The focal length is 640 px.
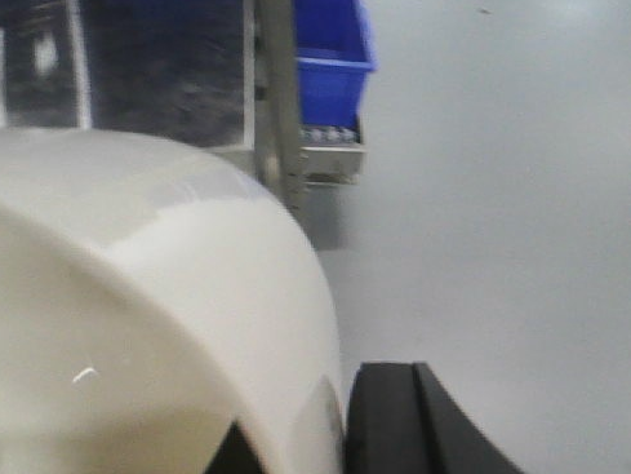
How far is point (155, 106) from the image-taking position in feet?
1.827

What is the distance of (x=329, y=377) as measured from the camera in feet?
0.363

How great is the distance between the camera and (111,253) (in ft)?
0.266

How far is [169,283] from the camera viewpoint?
0.084 meters

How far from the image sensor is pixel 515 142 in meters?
1.111

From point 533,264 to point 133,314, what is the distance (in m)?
1.156

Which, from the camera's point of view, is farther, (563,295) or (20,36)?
(563,295)

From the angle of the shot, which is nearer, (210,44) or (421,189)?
(210,44)

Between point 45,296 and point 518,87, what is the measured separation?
4.216ft

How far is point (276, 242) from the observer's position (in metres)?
0.115

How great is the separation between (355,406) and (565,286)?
3.923 feet

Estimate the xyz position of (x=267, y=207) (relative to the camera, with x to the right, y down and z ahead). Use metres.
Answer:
(-0.009, -0.006, 0.124)

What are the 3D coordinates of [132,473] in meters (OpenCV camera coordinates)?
(-0.044, 0.057, 0.158)

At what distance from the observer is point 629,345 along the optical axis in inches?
53.52

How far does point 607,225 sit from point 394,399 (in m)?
1.313

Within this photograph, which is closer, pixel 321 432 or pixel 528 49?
pixel 321 432

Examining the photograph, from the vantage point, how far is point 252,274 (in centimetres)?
10.1

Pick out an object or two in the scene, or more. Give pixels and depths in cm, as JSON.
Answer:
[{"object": "white bin", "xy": [119, 335], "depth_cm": 15.4}]
